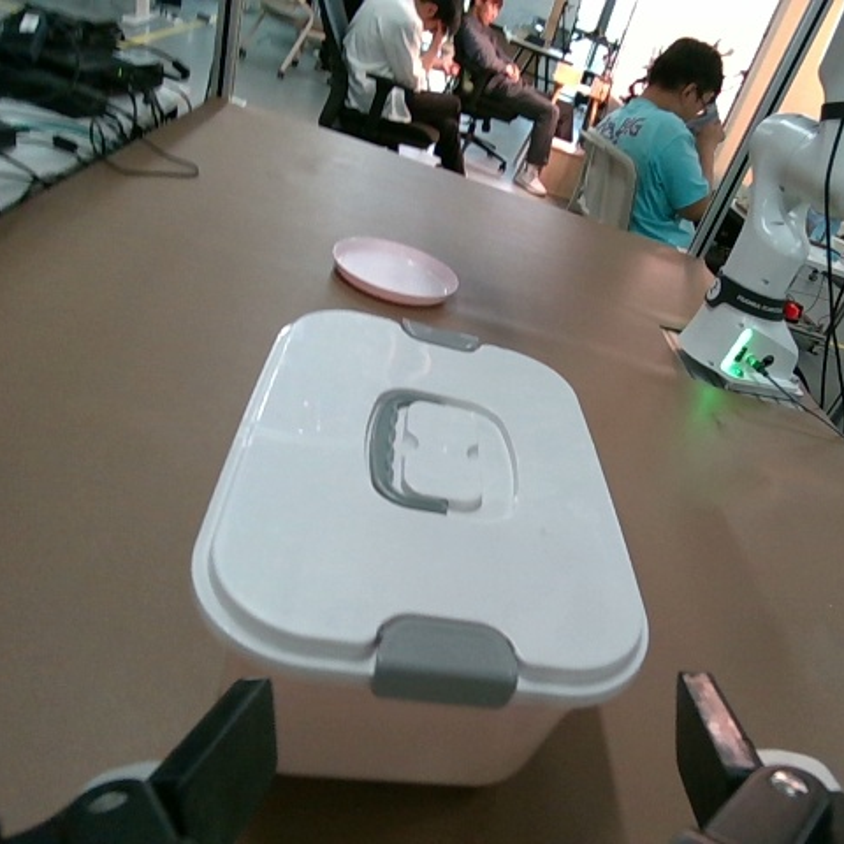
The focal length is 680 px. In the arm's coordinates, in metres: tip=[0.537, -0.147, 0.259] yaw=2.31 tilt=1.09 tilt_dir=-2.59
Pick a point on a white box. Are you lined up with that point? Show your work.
White box: pixel (429, 510)
Going straight down, the gripper lands: below the image
Offset right in the image ≈ -0.003 m
Offset up in the image ≈ 0.188 m
Image right, in the arm's axes = (cos(yaw), sin(yaw)) = (cos(2.31), sin(2.31)) = (-0.674, 0.739)
Image up, in the arm's axes = (-sin(yaw), cos(yaw)) = (-0.739, -0.674)
Move = offset right × image right + offset up × image up = -0.003 × (-0.674, 0.739) + 0.188 × (-0.739, -0.674) = (-0.137, -0.129) m
Goal = tip + move = (0.537, -0.147) + (-0.137, -0.129) = (0.400, -0.276) m
Length of the move = √((-0.137)² + (-0.129)²) = 0.188 m
Lined up (within 0.02 m)? 0.188 ≥ 0.02, so no
